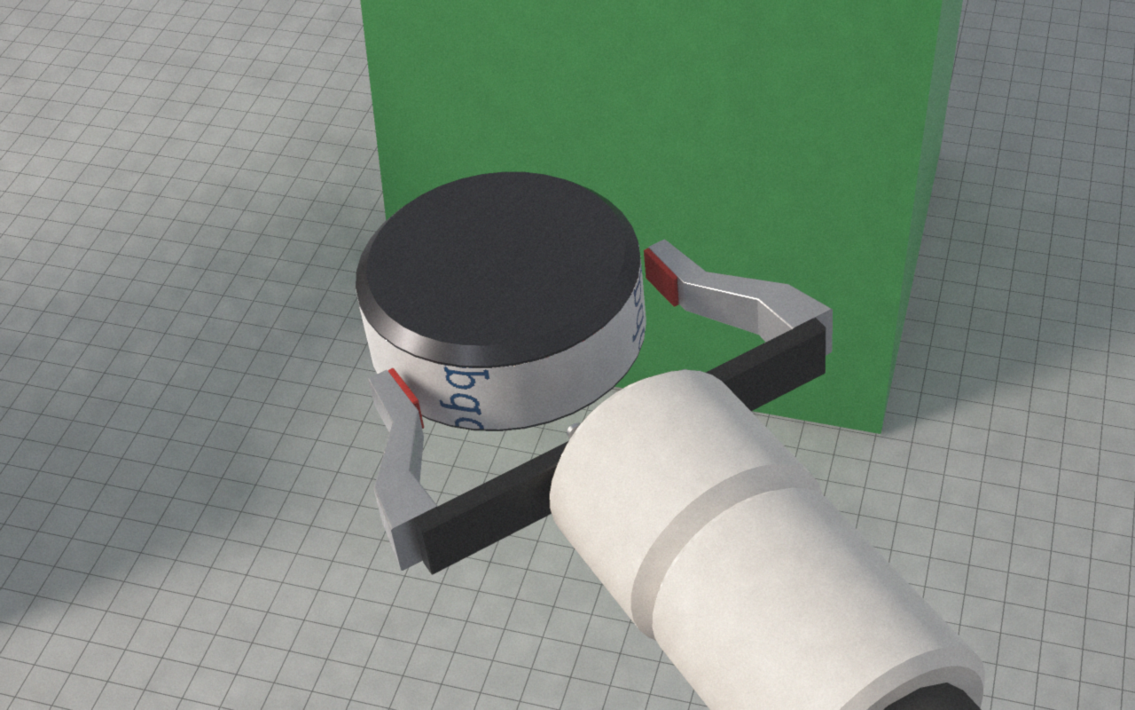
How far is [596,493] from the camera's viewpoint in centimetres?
45.9

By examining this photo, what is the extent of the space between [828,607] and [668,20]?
0.955 metres

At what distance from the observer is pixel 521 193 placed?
54.8cm

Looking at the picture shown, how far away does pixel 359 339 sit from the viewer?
5.419ft

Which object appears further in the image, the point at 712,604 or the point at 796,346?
the point at 796,346

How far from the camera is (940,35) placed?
1.318m

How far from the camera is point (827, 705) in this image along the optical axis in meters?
0.401

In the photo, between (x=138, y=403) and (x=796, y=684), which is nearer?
(x=796, y=684)

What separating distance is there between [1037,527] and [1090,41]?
729mm

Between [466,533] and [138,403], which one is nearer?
[466,533]

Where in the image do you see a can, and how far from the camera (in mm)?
(504,299), 515 mm

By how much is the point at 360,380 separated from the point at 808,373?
112.7 cm

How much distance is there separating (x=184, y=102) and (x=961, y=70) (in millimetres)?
839

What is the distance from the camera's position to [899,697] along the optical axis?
0.404m

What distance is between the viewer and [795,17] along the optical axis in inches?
50.70

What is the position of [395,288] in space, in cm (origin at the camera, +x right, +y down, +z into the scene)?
(-5.0, -1.9, 52.3)

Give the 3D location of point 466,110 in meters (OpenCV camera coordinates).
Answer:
(-0.080, -0.194, 1.427)

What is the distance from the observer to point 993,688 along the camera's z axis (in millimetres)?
1355
